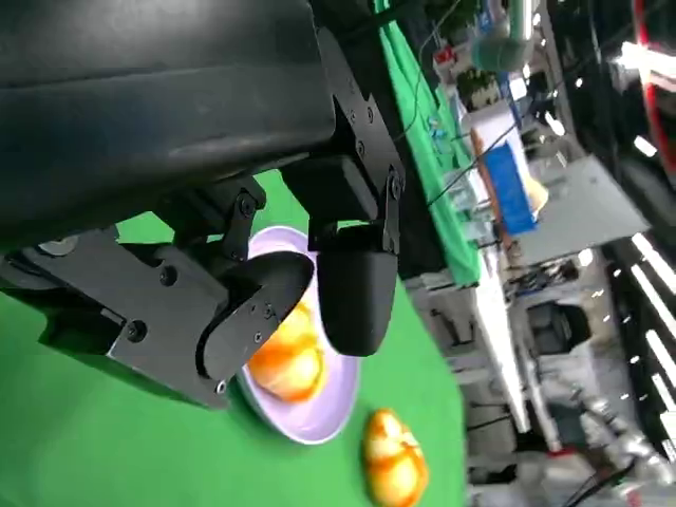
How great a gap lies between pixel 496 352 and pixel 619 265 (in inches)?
148.93

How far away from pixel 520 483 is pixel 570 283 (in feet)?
9.150

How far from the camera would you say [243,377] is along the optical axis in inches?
11.42

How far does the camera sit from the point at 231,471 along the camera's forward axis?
11.13 inches

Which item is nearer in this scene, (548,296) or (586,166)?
(586,166)

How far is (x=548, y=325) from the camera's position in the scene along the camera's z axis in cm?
292.0

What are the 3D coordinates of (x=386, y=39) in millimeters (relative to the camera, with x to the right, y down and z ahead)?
(86, -439, 839)

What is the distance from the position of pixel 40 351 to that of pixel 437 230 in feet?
2.895

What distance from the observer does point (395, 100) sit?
0.866 m

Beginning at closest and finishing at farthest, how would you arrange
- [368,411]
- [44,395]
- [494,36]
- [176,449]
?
[44,395] → [176,449] → [368,411] → [494,36]

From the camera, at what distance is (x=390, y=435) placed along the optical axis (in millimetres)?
449

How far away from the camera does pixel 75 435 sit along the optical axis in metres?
0.203

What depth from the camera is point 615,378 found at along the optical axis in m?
3.904

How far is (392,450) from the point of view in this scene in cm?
43.9

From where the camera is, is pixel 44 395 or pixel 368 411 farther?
pixel 368 411

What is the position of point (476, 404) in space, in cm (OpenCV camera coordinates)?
(95.6, 107.5, 297.7)

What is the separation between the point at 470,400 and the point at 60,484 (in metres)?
3.147

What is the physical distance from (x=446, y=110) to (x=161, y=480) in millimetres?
1320

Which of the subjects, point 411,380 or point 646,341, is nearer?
point 411,380

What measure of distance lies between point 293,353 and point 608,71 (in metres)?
4.956

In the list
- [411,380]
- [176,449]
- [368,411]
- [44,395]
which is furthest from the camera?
[411,380]

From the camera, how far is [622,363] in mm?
3919

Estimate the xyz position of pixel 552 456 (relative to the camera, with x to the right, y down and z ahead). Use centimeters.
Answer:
(111.2, 107.8, 218.9)
